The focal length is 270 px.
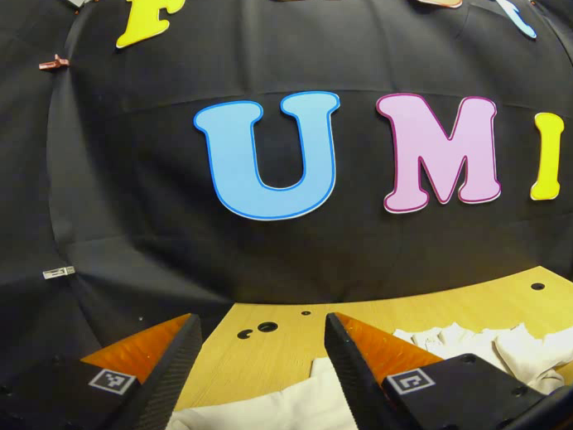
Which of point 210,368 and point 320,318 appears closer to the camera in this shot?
point 210,368

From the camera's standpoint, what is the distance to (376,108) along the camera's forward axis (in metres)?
0.507

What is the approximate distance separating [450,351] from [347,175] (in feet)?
1.641

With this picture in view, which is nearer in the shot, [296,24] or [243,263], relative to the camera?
[296,24]

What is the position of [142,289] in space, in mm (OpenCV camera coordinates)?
(-398, 245, 637)

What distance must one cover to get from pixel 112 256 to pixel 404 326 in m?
0.785

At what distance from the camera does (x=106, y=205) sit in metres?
0.592

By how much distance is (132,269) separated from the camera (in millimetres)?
629

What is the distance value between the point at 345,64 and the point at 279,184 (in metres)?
0.343

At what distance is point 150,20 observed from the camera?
1.480 feet

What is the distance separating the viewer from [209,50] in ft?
1.575

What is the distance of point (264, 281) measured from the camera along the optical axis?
686mm

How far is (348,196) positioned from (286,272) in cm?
27.0

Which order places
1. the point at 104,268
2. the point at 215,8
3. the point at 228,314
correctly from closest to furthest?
the point at 215,8 → the point at 104,268 → the point at 228,314

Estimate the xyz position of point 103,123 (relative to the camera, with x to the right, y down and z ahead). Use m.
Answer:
(-0.478, -0.270, 0.536)

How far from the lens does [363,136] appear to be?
53.0 centimetres

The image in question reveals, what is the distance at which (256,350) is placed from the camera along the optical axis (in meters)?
0.530

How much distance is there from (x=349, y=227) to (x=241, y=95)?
416mm

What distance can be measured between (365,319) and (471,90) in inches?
28.43

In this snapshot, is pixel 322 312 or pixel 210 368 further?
pixel 322 312

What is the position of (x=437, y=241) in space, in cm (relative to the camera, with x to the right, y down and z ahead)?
(38.8, 8.2, 59.8)

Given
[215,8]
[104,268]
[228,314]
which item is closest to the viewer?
[215,8]

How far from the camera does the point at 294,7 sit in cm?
44.0
